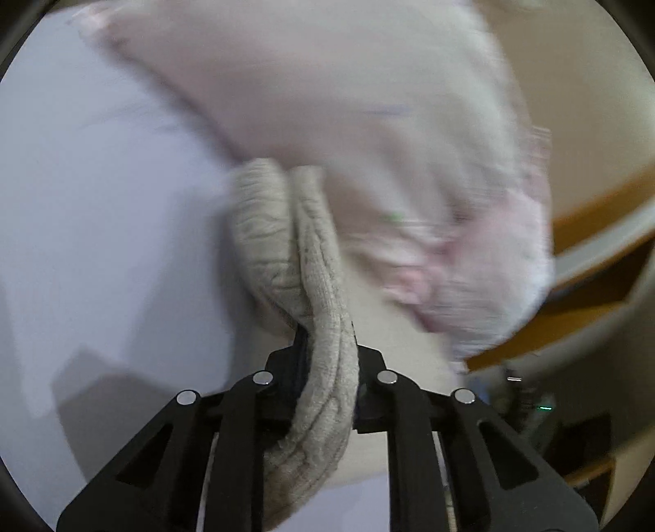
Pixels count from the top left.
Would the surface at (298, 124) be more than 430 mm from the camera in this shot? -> no
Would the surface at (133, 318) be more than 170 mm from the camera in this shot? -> no
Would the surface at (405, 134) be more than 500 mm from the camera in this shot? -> no
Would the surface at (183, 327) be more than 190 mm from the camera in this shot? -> no
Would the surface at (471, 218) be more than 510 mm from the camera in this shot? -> no
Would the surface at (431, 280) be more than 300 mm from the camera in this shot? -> yes
